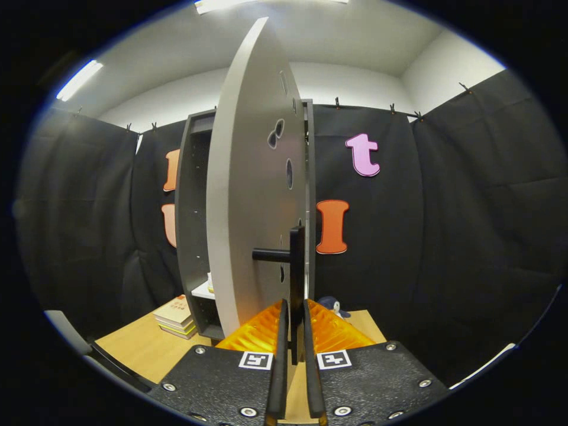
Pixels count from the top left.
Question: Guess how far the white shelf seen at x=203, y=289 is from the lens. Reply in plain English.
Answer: About 50.8 cm.

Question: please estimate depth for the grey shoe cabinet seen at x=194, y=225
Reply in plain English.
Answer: About 54.6 cm.

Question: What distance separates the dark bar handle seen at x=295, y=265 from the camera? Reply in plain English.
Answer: Depth: 11.8 cm.

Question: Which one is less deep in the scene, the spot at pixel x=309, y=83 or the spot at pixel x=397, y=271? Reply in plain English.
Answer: The spot at pixel x=397, y=271 is the nearer one.

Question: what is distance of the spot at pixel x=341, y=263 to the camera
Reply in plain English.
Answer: Maybe 92.1 cm.

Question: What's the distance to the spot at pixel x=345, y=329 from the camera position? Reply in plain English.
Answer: It's 8.4 cm away.

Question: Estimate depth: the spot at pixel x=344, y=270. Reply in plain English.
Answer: About 91.8 cm from the camera.

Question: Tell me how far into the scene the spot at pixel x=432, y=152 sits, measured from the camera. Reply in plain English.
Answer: Looks like 80.9 cm.

